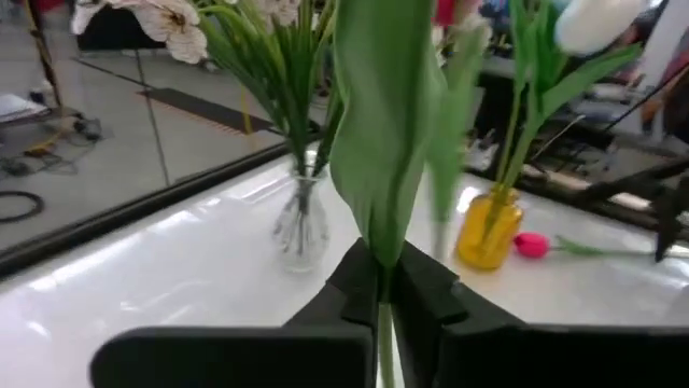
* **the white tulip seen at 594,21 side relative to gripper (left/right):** right
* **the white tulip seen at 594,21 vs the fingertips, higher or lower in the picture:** higher
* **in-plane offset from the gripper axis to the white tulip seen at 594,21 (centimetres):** right by 14.0, then up by 8.4
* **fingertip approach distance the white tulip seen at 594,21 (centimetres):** 13.7
